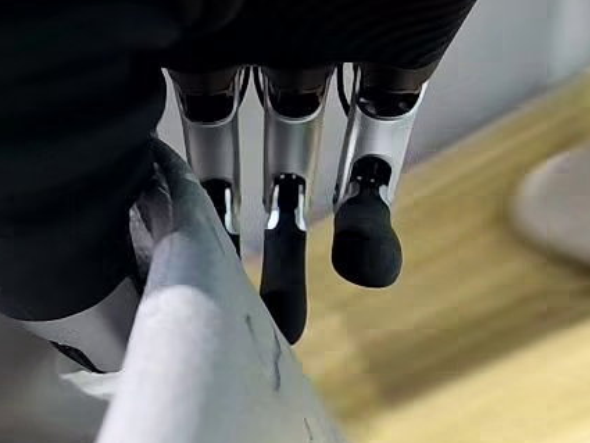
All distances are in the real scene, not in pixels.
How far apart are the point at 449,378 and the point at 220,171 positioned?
0.227 metres

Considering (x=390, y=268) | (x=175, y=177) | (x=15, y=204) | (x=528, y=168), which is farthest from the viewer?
(x=528, y=168)

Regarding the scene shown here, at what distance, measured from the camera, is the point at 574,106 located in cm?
39.8

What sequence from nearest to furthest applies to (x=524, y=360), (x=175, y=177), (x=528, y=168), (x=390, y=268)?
(x=175, y=177) < (x=390, y=268) < (x=524, y=360) < (x=528, y=168)

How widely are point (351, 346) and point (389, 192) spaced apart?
225mm

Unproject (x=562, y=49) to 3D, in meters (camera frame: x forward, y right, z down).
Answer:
(0.418, 0.226, -0.143)

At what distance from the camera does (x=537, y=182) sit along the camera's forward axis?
1.178 feet

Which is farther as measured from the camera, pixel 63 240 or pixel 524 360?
pixel 524 360

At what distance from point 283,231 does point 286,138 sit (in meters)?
0.028

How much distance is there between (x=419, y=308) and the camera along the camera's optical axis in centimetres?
34.4

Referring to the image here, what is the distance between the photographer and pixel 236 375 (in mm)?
61

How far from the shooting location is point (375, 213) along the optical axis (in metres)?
0.131

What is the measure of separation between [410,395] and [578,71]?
0.328m

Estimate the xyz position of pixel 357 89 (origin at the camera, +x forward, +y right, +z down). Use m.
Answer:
(0.125, 0.016, -0.035)

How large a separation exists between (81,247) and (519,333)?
29.5 cm

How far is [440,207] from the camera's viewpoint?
398mm

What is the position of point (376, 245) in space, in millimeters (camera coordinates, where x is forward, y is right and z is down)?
(123, 22, 7)

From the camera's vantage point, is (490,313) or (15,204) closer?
(15,204)

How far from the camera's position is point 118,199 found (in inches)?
2.93

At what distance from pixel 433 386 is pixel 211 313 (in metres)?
0.264

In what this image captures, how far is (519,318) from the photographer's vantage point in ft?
0.993

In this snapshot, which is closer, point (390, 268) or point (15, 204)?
point (15, 204)

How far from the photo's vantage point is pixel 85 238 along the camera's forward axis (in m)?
0.072
